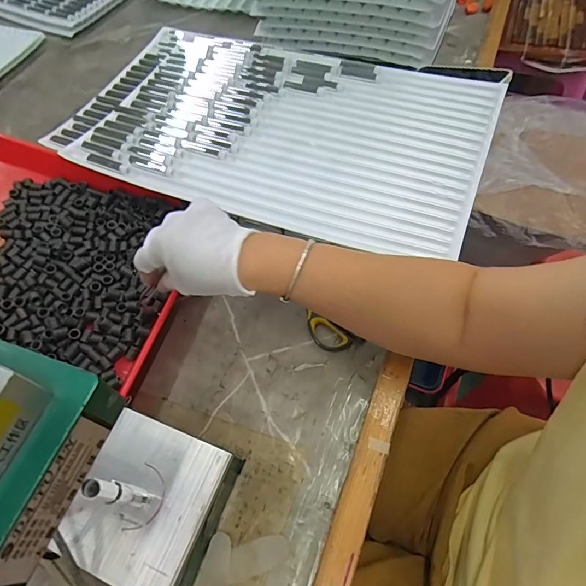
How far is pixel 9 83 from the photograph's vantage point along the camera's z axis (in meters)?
0.76

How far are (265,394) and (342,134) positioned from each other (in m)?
0.33

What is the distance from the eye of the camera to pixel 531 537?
25.9 cm

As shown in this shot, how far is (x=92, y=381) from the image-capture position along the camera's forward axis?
18.1cm

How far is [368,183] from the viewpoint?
478mm

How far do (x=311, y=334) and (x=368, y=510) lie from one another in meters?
0.18

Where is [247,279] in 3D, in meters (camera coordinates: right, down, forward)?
(-0.039, -0.012, 0.354)

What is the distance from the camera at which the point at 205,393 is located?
44.0 cm

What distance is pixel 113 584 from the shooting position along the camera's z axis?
0.32 metres

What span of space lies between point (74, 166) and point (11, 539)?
0.48 meters

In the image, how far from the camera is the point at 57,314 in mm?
454

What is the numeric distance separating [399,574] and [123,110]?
660mm

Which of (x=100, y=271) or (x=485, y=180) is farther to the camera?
(x=485, y=180)

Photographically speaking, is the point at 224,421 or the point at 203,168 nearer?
the point at 224,421

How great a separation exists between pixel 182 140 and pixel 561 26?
1.16 m

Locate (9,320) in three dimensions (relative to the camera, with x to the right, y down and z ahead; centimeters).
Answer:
(-31.0, 3.0, 45.1)

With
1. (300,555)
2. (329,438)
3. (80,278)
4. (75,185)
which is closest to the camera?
(300,555)

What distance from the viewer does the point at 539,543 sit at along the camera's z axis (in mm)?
246

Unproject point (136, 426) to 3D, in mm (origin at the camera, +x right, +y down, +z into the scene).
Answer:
(-143, 122, 377)

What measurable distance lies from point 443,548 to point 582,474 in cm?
23.4

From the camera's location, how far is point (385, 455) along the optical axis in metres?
0.38

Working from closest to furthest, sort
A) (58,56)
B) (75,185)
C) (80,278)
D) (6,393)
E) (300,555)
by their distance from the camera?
(6,393), (300,555), (80,278), (75,185), (58,56)

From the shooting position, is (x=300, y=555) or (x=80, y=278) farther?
(x=80, y=278)
